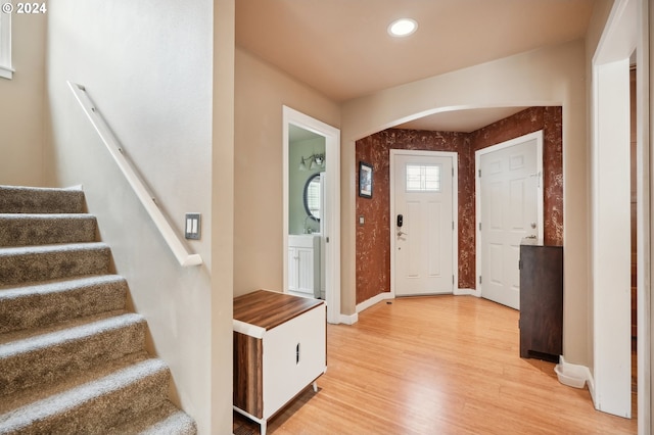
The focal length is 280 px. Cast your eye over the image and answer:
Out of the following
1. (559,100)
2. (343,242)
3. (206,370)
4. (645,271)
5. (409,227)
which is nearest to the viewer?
(645,271)

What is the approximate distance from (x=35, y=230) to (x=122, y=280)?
66 cm

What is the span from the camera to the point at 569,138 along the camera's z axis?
2.07 metres

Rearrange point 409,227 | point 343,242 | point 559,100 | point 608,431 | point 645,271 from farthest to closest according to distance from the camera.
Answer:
point 409,227, point 343,242, point 559,100, point 608,431, point 645,271

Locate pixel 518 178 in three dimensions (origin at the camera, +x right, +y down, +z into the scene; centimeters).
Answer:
(239, -49, 352)

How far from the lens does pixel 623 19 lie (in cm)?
134

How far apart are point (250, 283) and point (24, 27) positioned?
314 centimetres

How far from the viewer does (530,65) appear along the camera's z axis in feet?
7.27

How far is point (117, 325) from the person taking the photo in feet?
4.89

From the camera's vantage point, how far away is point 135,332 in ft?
5.08

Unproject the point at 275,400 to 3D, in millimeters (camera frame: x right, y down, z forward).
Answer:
(-287, 1019, 1571)

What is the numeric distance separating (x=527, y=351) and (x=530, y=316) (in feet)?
1.03

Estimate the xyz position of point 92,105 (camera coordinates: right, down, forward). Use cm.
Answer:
(-168, -80, 202)

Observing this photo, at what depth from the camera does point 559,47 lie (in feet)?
6.92

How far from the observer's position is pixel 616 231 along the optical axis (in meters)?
1.72

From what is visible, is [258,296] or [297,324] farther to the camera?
[258,296]

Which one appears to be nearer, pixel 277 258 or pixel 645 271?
pixel 645 271

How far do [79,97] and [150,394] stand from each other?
2007 mm

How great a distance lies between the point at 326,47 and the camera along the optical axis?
215cm

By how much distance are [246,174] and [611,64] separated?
97.5 inches

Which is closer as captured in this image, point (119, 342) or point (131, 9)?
point (119, 342)

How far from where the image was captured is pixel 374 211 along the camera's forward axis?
12.8ft

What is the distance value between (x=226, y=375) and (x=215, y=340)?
0.68 ft
